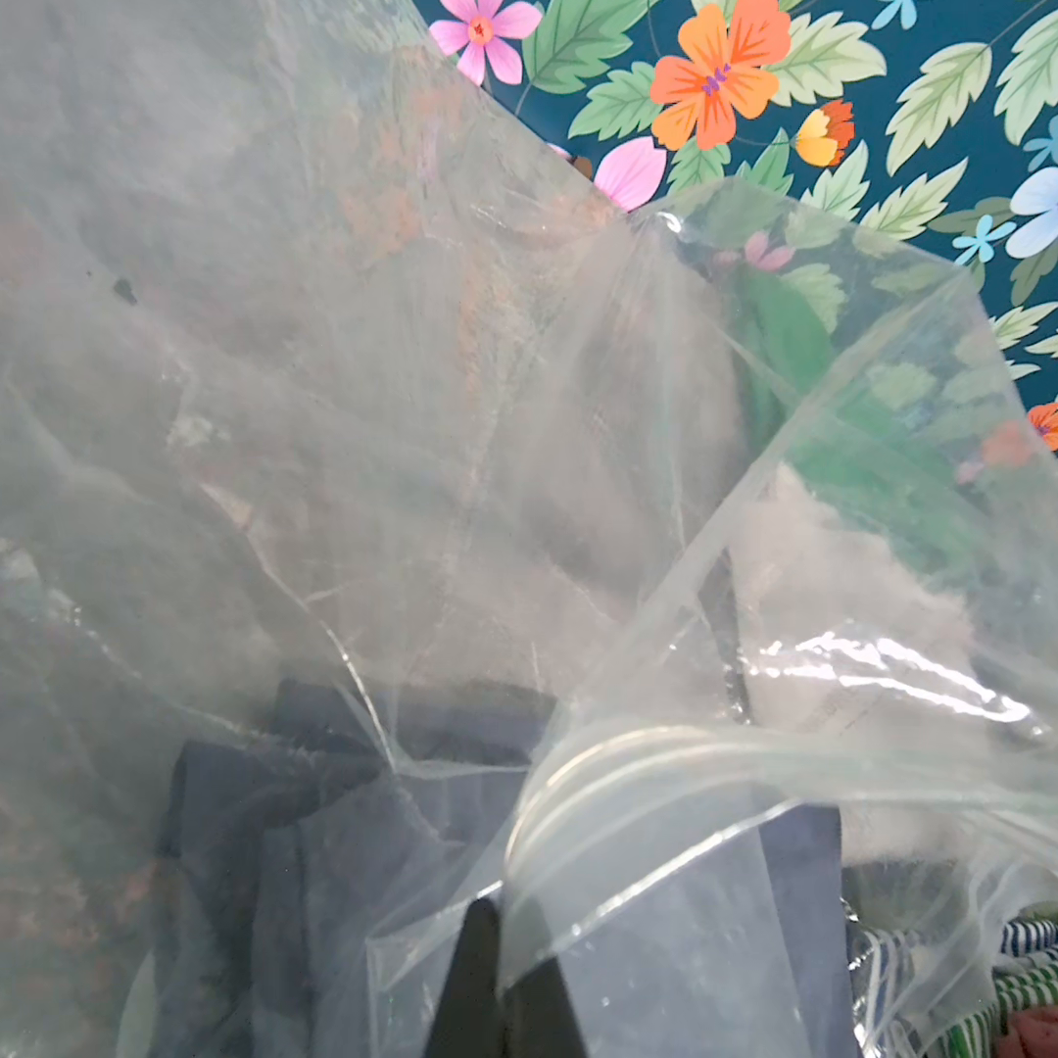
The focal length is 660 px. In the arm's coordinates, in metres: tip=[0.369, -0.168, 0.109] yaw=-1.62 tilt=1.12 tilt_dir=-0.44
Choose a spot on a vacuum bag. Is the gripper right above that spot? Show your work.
Vacuum bag: at (115, 424)
Where the gripper would land: (283, 936)
Error right in the image ≈ -0.068 m
Error up in the image ≈ 0.112 m
Image right, in the arm's axes = (cos(yaw), sin(yaw)) = (cos(-1.62), sin(-1.62)) = (-0.049, -0.999)
Image up, in the arm's axes = (-sin(yaw), cos(yaw)) = (0.999, -0.049)
Move = error right * image right + error up * image up = -0.068 * (-0.049, -0.999) + 0.112 * (0.999, -0.049) = (0.115, 0.062) m
New position = tip + move = (0.369, -0.168) + (0.115, 0.062) = (0.484, -0.106) m
Distance to move = sqrt(0.115^2 + 0.062^2) = 0.131 m
Lined up (within 0.02 m)? 0.131 >= 0.02, so no
